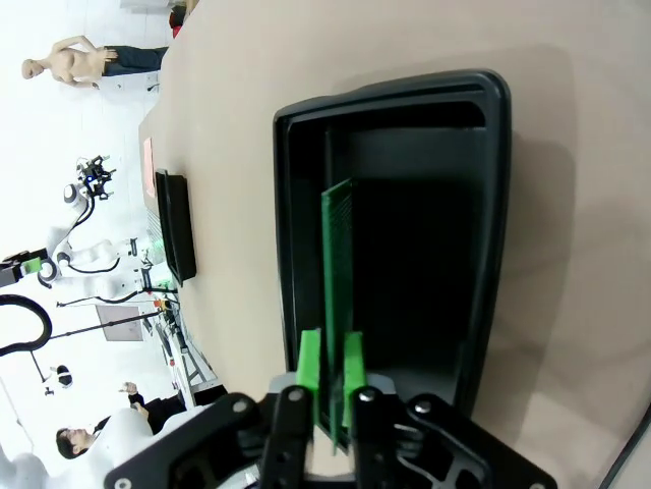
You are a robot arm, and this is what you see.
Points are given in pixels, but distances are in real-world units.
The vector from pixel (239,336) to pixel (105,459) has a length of 0.52 m.
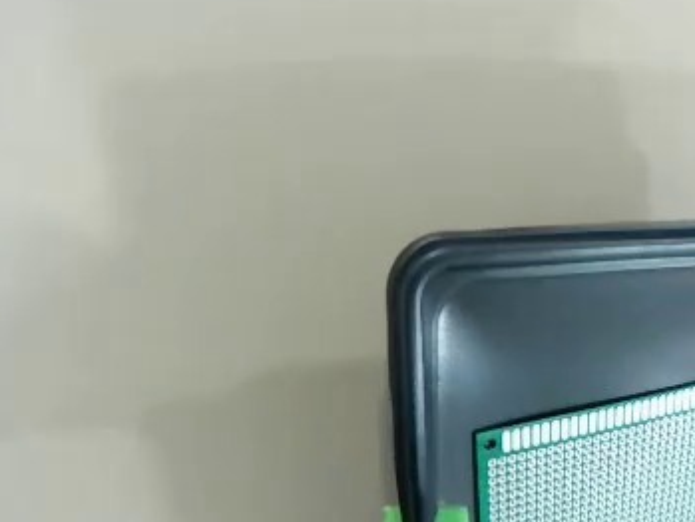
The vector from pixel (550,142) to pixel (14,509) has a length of 0.18 m.
